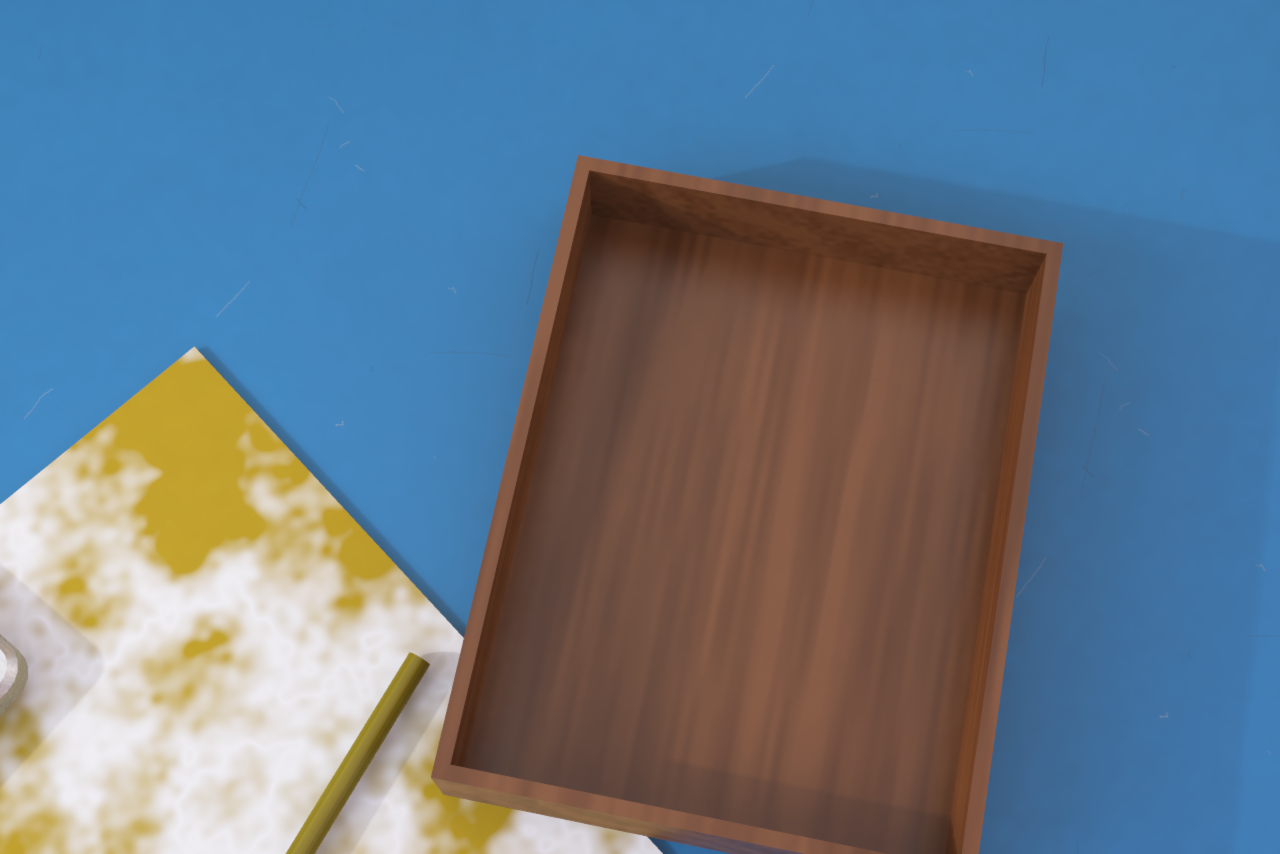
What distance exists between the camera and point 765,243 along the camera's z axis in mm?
490

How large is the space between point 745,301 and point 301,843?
0.582 ft

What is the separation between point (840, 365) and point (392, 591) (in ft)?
0.42

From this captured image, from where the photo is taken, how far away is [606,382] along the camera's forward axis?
1.571 ft

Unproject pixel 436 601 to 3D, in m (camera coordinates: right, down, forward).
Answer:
(-0.051, 0.044, 0.465)

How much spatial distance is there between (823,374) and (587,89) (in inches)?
4.20

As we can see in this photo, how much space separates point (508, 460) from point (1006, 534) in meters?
0.12

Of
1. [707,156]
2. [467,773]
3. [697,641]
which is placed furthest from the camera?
[707,156]

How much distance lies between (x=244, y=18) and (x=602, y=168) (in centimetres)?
12.3

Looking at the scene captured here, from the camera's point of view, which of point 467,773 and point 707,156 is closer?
point 467,773

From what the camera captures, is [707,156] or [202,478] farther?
[707,156]

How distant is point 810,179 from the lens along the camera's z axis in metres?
0.50

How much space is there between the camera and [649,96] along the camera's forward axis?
1.679 feet

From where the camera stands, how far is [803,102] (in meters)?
0.51

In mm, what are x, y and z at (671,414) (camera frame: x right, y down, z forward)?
(8, -3, 476)

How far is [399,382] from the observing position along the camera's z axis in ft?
1.59

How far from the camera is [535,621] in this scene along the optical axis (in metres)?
0.46

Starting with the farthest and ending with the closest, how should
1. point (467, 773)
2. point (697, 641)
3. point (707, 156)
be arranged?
1. point (707, 156)
2. point (697, 641)
3. point (467, 773)

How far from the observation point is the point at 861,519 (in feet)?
1.53

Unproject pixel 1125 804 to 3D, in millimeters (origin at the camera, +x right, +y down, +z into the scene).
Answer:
(118, 92, 449)

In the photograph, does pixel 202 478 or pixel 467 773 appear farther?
pixel 202 478

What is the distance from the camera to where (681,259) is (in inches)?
19.30

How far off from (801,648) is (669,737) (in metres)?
0.04
